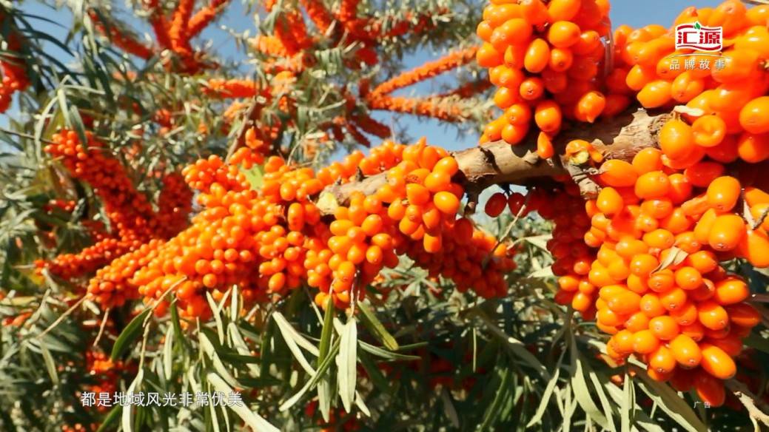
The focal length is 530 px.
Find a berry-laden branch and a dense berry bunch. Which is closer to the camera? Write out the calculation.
Berry-laden branch: pixel (527, 159), depth ≈ 17.6 cm
Dense berry bunch: pixel (307, 241), depth ≈ 21.7 cm
Compare the depths: 17.6 < 21.7
Closer: berry-laden branch
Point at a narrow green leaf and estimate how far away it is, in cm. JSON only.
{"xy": [320, 357], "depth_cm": 19.3}
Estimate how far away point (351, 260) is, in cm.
19.0
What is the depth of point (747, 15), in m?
0.142
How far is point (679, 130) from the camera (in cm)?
14.2
